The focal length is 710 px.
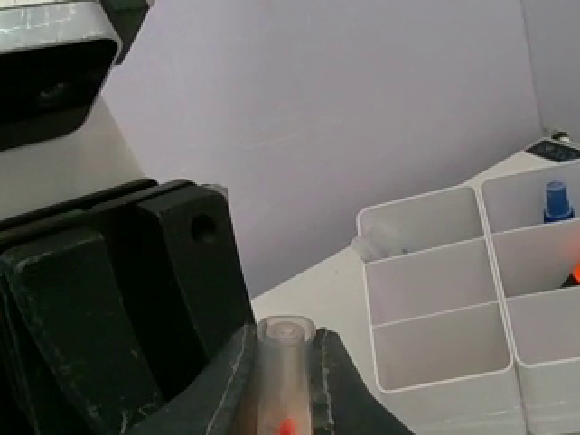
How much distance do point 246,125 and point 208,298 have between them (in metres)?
0.582

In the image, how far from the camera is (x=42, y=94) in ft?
0.528

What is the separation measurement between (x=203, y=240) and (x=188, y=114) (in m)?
0.556

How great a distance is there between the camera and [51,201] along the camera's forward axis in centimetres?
18.4

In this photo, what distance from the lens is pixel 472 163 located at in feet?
2.904

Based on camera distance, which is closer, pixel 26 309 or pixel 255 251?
pixel 26 309

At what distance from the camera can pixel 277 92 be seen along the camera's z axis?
0.754 metres

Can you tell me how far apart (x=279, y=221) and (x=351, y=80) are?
0.570 ft

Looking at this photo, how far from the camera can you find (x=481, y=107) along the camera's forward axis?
86.4cm

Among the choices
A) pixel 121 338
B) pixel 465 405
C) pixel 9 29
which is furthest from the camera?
pixel 465 405

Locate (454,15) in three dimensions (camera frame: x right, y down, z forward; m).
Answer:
(0.187, -0.228, 0.811)

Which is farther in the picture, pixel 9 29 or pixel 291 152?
pixel 291 152

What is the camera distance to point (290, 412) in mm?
144

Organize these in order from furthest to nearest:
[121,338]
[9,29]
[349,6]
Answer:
[349,6]
[121,338]
[9,29]

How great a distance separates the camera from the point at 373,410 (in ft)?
0.322

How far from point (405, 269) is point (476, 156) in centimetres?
39.7

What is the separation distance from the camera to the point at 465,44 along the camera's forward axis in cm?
82.9

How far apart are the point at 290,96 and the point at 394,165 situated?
161 mm

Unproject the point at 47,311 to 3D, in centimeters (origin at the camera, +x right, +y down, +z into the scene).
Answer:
(-5.3, 2.1, 15.5)

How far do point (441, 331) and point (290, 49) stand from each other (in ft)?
1.214

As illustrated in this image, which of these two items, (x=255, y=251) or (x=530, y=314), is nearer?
(x=530, y=314)

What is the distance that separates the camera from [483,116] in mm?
869

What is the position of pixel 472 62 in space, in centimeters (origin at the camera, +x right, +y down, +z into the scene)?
(21.5, -18.2, 83.9)
